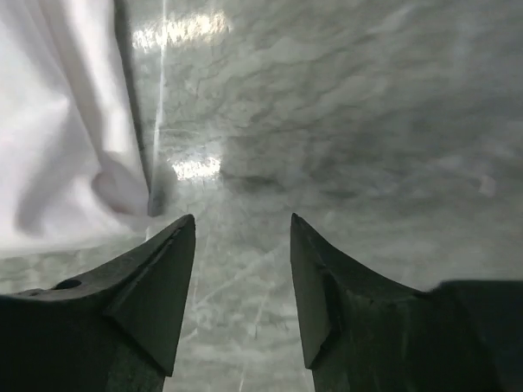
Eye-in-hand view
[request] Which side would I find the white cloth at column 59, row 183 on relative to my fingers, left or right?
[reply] left
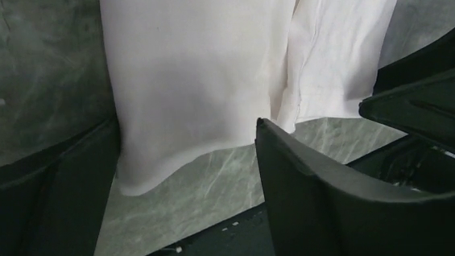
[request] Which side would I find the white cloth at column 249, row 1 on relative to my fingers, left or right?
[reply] right
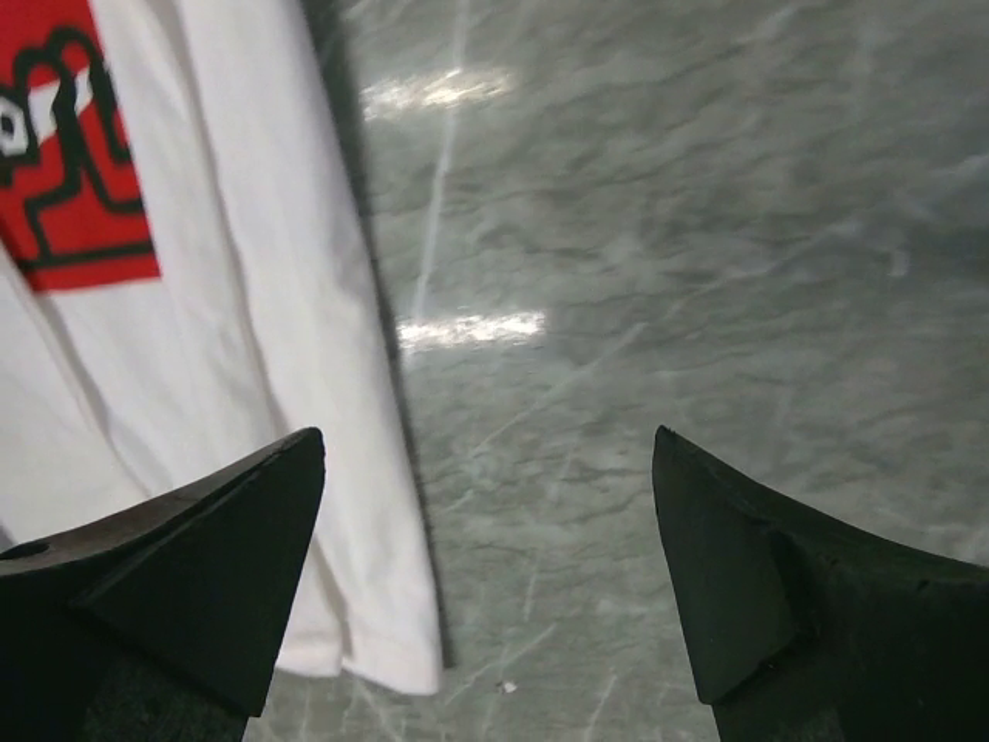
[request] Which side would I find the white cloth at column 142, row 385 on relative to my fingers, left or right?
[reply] left
